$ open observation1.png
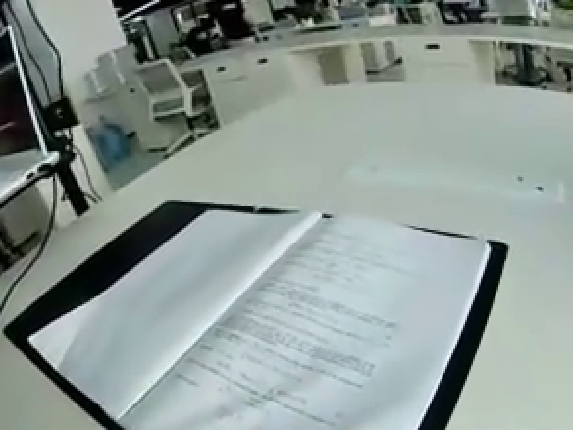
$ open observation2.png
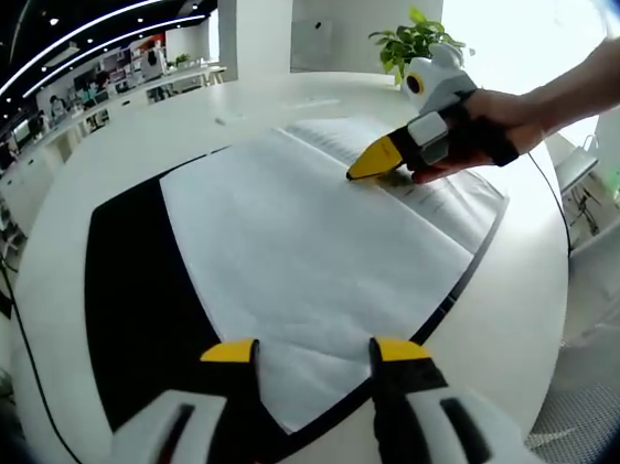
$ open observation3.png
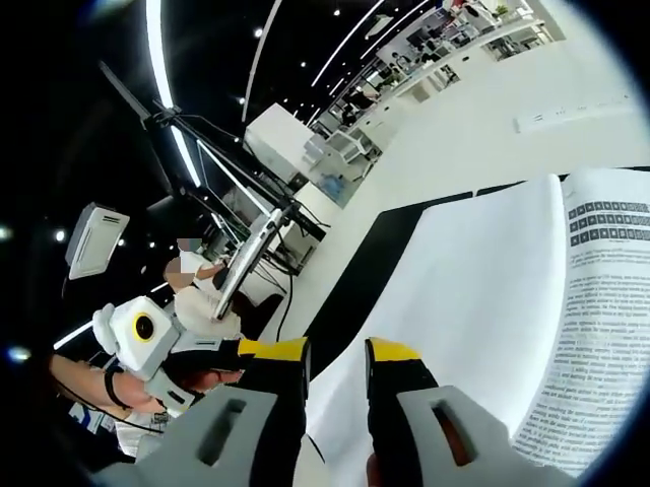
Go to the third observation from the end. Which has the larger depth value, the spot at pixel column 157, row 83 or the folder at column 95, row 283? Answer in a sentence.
Of the spot at pixel column 157, row 83 and the folder at column 95, row 283, the one with the larger depth is the spot at pixel column 157, row 83.

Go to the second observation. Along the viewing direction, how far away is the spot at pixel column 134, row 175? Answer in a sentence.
Relative to the camera, the spot at pixel column 134, row 175 sits at a depth of 0.26 metres.

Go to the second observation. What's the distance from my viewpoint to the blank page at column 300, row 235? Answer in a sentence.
The camera's distance to the blank page at column 300, row 235 comes out to 0.18 metres.

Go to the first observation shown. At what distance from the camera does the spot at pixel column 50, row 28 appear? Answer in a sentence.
The spot at pixel column 50, row 28 has a depth from the camera of 3.65 metres.

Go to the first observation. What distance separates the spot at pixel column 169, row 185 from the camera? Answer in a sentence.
The distance from the camera to the spot at pixel column 169, row 185 is 0.71 metres.

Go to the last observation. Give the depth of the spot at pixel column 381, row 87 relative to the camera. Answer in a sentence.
The camera depth at the spot at pixel column 381, row 87 is 3.93 metres.

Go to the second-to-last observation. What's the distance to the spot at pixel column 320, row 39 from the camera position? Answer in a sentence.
The camera depth at the spot at pixel column 320, row 39 is 2.40 metres.

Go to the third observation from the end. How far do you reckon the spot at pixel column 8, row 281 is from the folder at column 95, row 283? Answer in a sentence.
A straight line from the spot at pixel column 8, row 281 to the folder at column 95, row 283 would be 0.22 metres long.

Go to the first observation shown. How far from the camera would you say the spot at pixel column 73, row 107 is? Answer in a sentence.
The photo places the spot at pixel column 73, row 107 at a depth of 3.88 metres.

